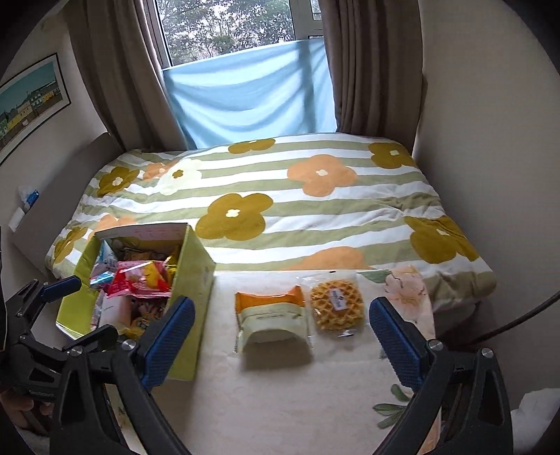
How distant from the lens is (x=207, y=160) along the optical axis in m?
0.98

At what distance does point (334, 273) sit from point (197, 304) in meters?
0.22

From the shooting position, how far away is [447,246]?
0.45 metres

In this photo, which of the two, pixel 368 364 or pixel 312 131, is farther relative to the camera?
pixel 312 131

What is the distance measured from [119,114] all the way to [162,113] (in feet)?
1.14

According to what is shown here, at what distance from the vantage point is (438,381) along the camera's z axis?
47 millimetres

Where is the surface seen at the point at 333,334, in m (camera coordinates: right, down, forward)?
(0.077, 0.140, 0.285)

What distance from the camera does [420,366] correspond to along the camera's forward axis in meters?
0.06

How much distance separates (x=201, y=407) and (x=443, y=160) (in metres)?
1.22

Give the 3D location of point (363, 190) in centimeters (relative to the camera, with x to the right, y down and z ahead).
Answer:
(29.8, -17.1, 71.5)

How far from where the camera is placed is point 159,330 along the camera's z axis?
0.08 metres

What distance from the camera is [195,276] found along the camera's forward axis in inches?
11.96

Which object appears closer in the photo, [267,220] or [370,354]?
[370,354]

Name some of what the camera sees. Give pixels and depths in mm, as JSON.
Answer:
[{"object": "wrapped waffle", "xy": [336, 306], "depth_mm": 285}, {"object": "table", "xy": [280, 402], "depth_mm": 230}, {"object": "green-striped flower quilt", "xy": [280, 195], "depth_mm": 752}, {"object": "lime-green open box", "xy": [196, 273], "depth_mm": 307}]

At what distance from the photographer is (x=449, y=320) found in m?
0.43

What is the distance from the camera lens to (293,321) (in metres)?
0.27

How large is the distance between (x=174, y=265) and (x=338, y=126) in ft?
3.68

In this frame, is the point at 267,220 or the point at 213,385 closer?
the point at 213,385
